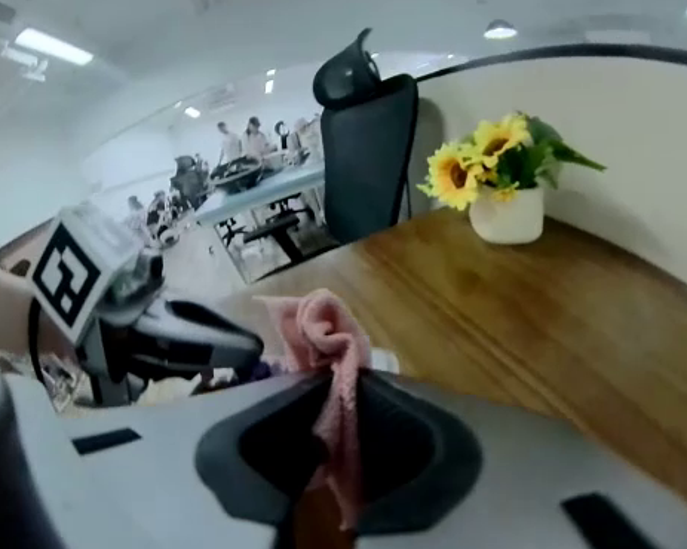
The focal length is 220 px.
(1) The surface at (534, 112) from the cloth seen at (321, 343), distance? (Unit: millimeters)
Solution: 452
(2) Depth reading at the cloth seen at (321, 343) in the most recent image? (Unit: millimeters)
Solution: 104
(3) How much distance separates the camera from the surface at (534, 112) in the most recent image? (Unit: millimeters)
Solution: 238
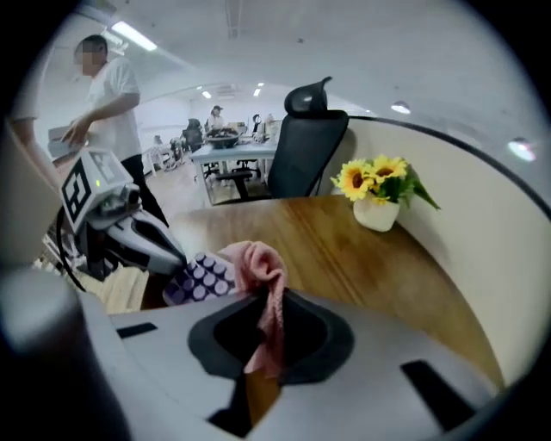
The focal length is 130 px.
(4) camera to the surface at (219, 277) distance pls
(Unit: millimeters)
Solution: 151
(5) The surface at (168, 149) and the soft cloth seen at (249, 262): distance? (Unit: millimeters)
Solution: 5030
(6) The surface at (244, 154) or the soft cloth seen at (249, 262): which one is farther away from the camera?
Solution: surface at (244, 154)
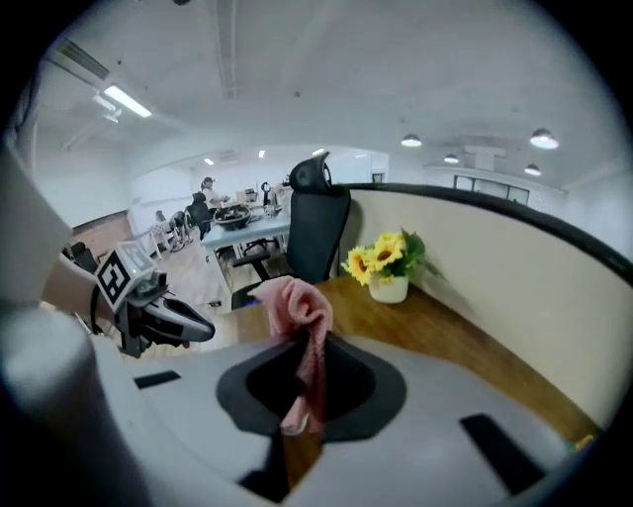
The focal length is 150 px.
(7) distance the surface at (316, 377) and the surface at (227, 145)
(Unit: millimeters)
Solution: 4186
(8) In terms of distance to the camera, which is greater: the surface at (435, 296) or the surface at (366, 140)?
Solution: surface at (366, 140)
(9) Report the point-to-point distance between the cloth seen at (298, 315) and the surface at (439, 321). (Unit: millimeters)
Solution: 382
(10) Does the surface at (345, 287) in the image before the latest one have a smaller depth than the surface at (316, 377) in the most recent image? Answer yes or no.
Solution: No.
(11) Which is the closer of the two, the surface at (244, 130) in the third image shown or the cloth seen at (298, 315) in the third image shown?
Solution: cloth seen at (298, 315) in the third image shown
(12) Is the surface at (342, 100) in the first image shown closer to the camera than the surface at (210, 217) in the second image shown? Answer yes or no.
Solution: No.
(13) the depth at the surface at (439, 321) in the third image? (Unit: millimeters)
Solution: 287
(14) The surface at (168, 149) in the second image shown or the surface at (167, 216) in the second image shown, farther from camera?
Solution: surface at (168, 149) in the second image shown
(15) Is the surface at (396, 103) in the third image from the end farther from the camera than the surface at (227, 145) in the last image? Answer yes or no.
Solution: No.
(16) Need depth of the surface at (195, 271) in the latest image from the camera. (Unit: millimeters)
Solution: 2165
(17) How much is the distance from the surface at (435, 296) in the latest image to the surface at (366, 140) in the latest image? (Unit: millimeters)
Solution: 4630
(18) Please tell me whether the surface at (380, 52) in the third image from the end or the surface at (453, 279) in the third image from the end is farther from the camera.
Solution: surface at (380, 52) in the third image from the end
